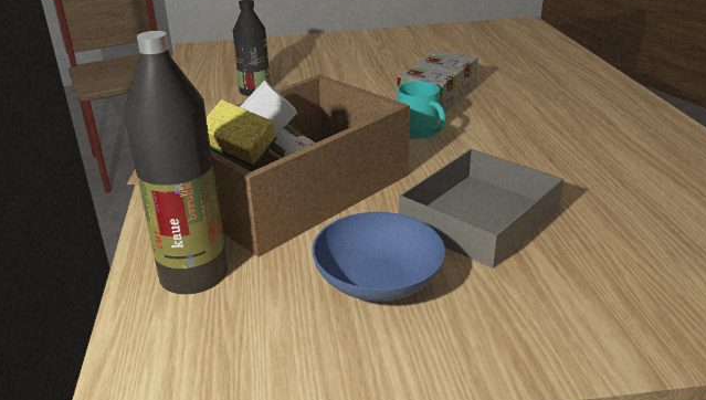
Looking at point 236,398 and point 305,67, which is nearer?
point 236,398

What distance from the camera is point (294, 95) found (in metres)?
1.03

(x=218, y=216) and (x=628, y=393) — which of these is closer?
(x=628, y=393)

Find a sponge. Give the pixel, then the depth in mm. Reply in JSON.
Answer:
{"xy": [240, 133], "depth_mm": 854}

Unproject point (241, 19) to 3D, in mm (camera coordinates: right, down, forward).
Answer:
(-222, -359, 1242)

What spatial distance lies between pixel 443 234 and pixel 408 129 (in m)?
0.20

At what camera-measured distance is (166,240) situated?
0.73 metres

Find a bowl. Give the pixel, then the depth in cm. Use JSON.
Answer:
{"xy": [378, 255], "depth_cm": 82.7}

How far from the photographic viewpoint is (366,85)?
52.99 inches

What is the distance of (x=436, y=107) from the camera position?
42.44 inches

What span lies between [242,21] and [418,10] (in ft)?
2.01

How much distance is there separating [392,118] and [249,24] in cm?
46.6

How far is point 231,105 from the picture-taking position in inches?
34.70

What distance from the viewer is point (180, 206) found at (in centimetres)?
70.7

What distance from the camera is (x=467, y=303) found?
75.5cm

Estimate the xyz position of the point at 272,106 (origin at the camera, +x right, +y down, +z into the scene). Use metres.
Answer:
(-0.118, -0.137, 0.923)

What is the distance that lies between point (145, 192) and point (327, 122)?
44.5 cm

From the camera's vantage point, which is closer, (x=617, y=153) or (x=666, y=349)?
(x=666, y=349)

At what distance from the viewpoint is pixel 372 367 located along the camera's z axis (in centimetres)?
67.1

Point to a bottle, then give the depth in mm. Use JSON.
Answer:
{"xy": [250, 49], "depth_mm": 1257}
